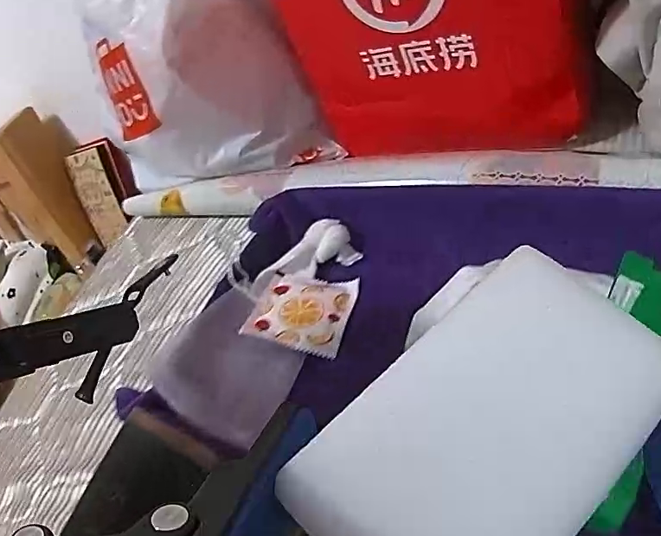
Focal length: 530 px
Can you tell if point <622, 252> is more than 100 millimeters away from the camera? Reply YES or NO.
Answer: YES.
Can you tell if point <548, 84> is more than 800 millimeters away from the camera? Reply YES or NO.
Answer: NO.
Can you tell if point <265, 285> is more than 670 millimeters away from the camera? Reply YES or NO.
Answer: NO.
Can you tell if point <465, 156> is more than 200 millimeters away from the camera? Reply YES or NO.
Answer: YES.
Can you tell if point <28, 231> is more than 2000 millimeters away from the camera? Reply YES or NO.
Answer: NO.
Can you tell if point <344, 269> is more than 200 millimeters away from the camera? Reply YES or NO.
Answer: YES.
